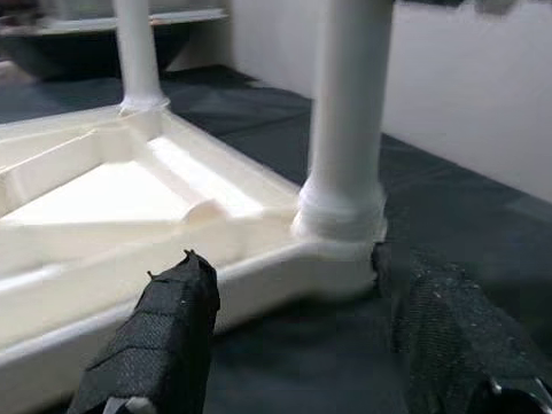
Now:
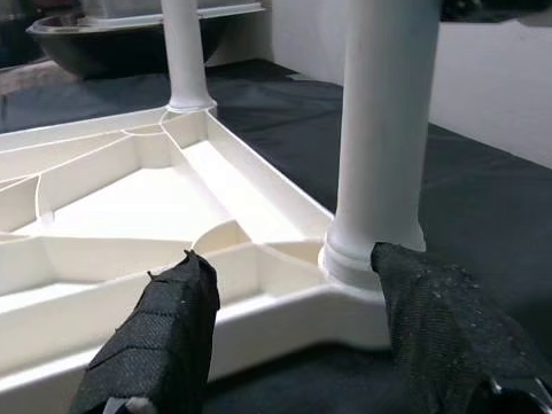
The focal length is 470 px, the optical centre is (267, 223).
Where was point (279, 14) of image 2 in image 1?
[240, 21]
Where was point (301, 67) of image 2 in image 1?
[260, 74]
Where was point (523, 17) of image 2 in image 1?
moved
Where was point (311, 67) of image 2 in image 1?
[271, 74]
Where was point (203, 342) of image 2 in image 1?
on the gripper
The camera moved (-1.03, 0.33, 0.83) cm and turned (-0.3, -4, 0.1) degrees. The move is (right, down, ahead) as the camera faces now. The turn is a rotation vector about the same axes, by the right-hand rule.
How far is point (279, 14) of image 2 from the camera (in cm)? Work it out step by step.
Same point in image 1: (240, 21)
Lens distortion: small
Corrected for the turn = (240, 21) rotated by (0.3, 4, -0.1) degrees = (272, 18)
Parallax in x = 272 - 279 = -7 px, too small to triangulate
Depth ≈ 76.7 cm
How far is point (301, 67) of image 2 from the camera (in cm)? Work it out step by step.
Same point in image 1: (260, 74)
Lens distortion: small
Corrected for the turn = (260, 74) rotated by (0.3, 4, -0.1) degrees = (293, 71)
Parallax in x = 293 - 301 = -8 px, too small to triangulate
Depth ≈ 75.3 cm
